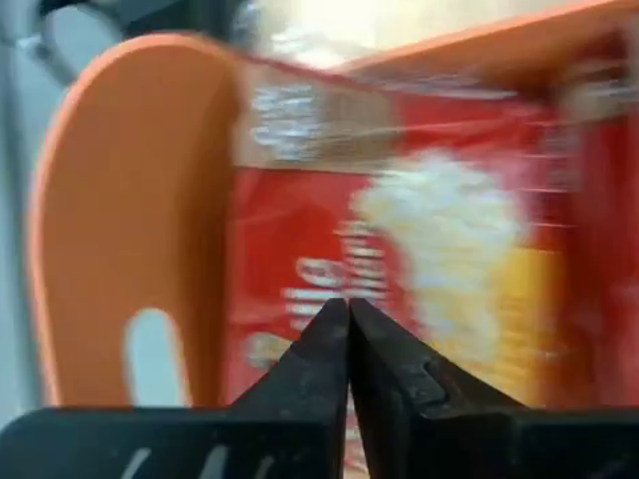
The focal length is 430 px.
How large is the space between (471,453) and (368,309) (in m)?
0.051

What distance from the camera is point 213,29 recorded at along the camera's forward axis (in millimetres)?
201

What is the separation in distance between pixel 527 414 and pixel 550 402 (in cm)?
11.1

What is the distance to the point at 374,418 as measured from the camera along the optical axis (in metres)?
0.081

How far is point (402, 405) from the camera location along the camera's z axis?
0.211 feet

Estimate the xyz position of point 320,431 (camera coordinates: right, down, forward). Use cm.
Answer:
(0.0, 1.6, 3.5)

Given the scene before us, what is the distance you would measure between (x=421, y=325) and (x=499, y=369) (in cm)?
2.6

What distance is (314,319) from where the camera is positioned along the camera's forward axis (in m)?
0.089

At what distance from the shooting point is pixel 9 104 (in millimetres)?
1385

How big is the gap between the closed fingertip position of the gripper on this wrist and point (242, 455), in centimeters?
7.5

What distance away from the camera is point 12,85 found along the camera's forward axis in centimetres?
137.6

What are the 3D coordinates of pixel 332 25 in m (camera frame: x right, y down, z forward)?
(0.005, -0.094, 0.189)

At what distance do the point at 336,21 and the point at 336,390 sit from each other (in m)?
0.173

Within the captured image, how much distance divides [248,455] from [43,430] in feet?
0.056

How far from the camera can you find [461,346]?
0.129 metres

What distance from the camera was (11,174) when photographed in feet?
4.640

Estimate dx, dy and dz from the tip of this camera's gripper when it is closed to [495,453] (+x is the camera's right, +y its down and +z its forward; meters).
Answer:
(0.008, 0.000, -0.068)

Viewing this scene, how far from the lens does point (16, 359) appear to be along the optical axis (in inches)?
57.98

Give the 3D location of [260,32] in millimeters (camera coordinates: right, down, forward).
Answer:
(-27, -95, 198)

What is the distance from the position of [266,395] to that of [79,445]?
0.088ft
